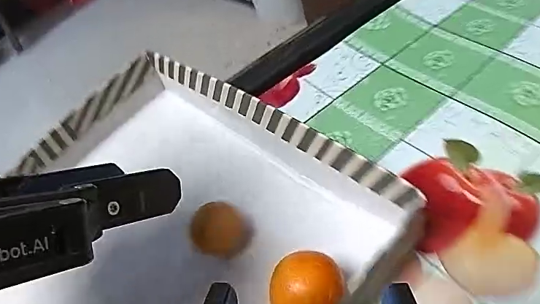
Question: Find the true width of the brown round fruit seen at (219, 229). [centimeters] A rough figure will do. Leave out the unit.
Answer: 3

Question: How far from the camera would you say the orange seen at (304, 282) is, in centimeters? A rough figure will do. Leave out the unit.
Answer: 18

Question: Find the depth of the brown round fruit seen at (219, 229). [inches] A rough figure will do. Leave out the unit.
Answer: 9

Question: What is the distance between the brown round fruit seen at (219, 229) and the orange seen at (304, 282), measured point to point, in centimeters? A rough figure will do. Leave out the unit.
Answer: 6

